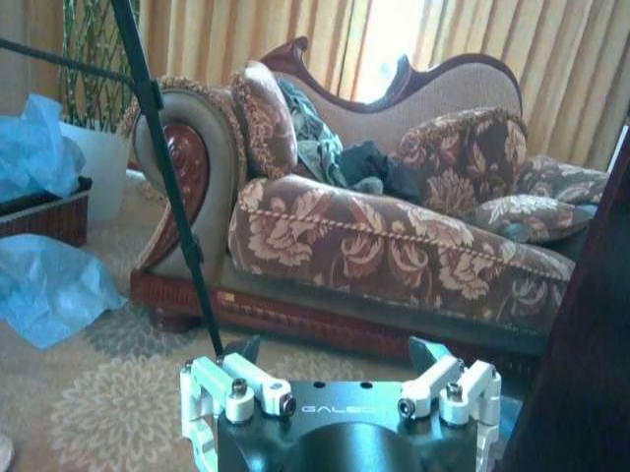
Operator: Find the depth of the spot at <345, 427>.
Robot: It's roughly 12.4 cm from the lens.
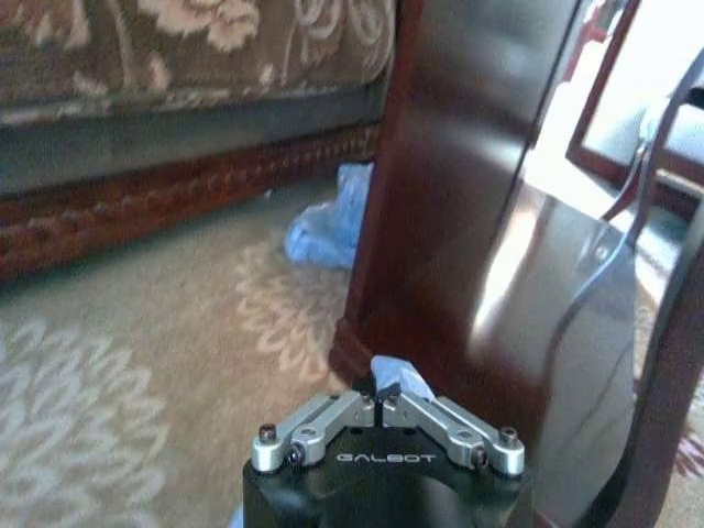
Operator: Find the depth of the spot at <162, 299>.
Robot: It's roughly 63.0 cm from the lens.
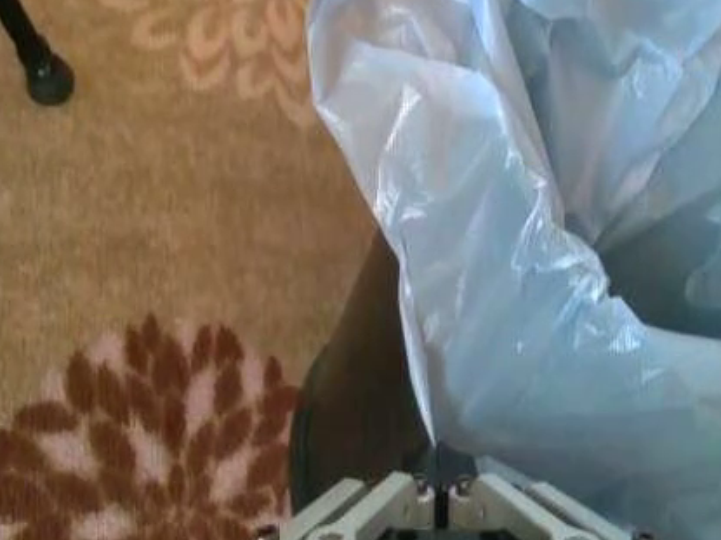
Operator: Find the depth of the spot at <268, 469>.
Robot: It's roughly 39.2 cm from the lens.
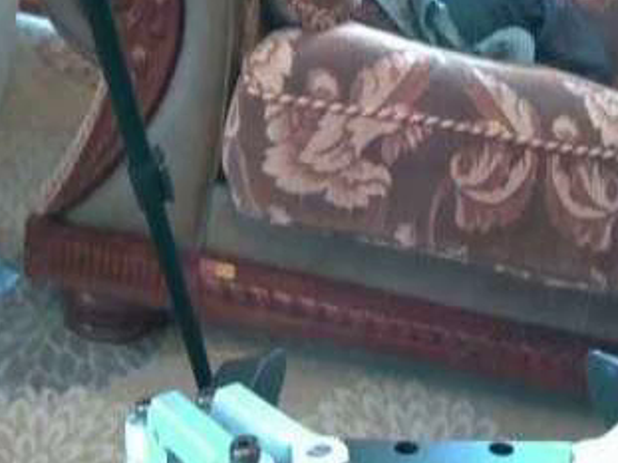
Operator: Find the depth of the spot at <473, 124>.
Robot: It's roughly 96.2 cm from the lens.
